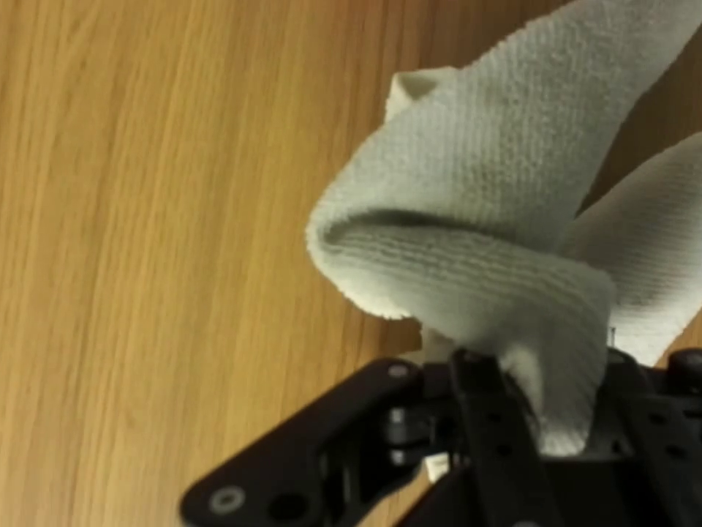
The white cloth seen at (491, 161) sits 122 mm from the camera.
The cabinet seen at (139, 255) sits 212 mm from the camera.
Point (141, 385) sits 214 mm from the camera.
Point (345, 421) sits 103 mm from the camera.
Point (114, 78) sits 211 mm from the camera.
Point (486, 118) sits 121 mm from the camera.
